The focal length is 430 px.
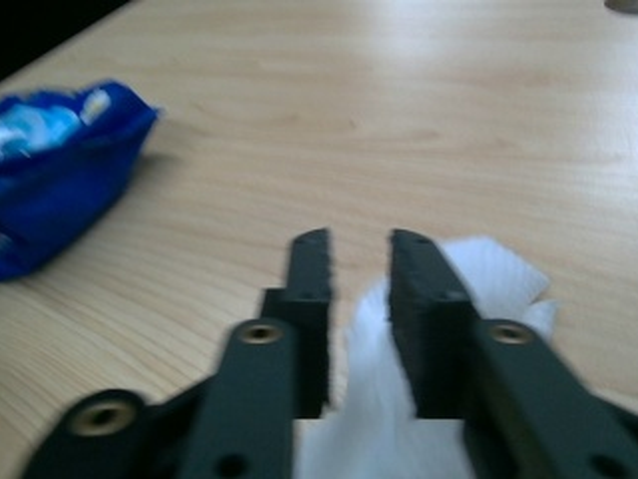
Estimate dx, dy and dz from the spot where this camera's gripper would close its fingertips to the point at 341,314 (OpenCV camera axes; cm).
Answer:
(-0.1, 2.3, 6.0)

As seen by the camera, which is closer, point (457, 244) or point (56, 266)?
point (457, 244)

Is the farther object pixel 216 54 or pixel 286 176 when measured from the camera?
pixel 216 54

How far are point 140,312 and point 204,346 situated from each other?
4.1 cm

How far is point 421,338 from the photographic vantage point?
7.5cm

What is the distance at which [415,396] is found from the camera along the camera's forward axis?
0.079 metres

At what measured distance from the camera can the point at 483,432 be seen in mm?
68

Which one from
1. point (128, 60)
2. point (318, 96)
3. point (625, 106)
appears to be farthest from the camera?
point (128, 60)

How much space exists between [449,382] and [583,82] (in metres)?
0.226

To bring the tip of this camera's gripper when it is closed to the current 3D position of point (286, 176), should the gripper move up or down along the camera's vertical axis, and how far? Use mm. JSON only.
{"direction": "up", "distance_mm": 41}

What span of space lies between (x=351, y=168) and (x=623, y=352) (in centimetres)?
14.3

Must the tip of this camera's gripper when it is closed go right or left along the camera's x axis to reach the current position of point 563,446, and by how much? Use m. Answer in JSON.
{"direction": "right", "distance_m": 0.017}

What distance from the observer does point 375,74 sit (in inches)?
11.39

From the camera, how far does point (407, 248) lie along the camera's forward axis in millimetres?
92

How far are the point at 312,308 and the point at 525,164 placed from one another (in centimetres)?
16.8

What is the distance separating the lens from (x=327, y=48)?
332mm

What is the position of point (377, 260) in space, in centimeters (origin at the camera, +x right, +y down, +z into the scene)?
(2.5, 0.9, 18.6)

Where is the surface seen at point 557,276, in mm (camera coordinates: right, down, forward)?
(89, 14, 161)

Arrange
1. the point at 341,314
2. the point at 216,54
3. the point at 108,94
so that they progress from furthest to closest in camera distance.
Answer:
the point at 216,54, the point at 108,94, the point at 341,314

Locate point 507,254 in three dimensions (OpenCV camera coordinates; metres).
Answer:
(0.072, 0.006, 0.165)

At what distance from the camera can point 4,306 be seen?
0.729 ft

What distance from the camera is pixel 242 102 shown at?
306 mm

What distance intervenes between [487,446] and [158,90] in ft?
1.188

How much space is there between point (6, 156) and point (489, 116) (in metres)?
0.245

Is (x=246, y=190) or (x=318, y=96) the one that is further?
(x=318, y=96)

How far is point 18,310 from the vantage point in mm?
218

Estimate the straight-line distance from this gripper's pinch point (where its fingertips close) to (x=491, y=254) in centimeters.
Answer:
7.6
